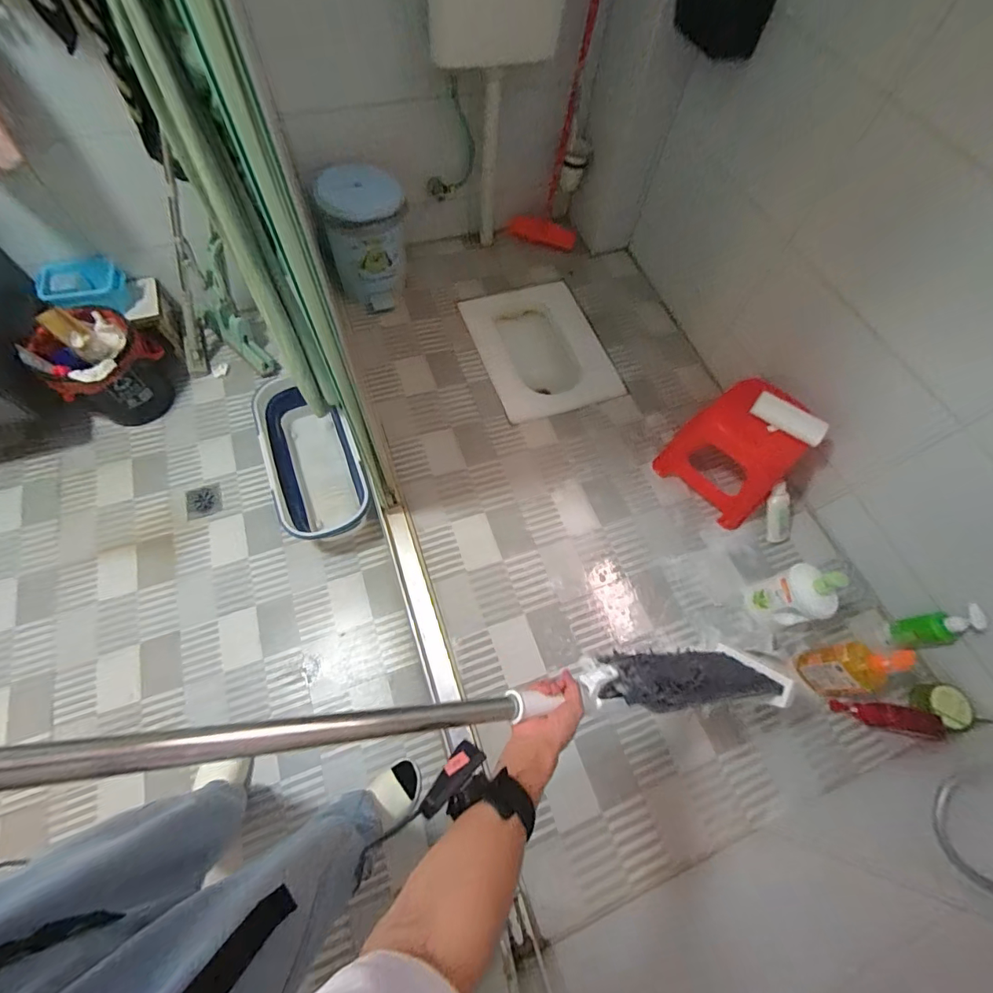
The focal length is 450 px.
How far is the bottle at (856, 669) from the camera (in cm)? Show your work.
Endpoints: (794, 669), (918, 661)
Real span ~ 27.2 cm
Apparent span = sqrt((918 - 794)**2 + (669 - 661)**2) = 124 px
Distance = focal length * real span / apparent span = 450 * 27.2 / 124 = 98.7 cm
